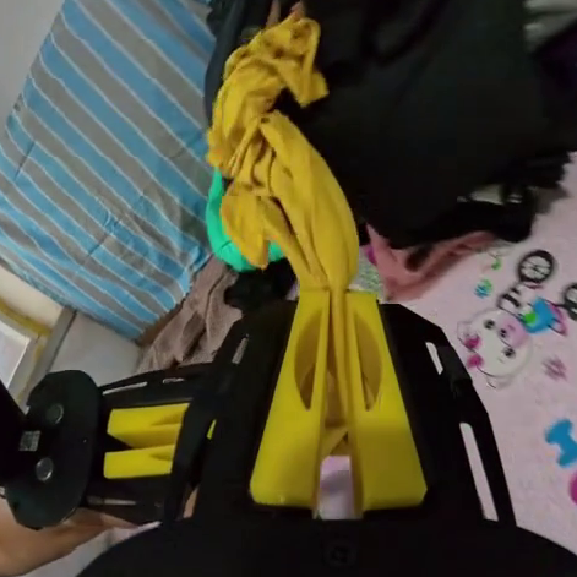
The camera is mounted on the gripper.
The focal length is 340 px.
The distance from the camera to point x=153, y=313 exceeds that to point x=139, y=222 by 32.7 cm.
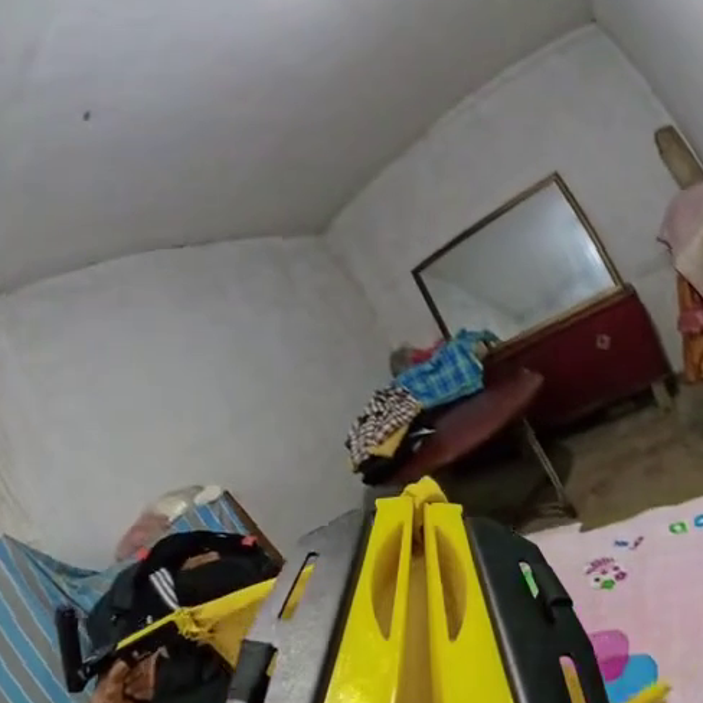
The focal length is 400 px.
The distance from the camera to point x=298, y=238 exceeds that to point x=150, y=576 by 304.2 cm.
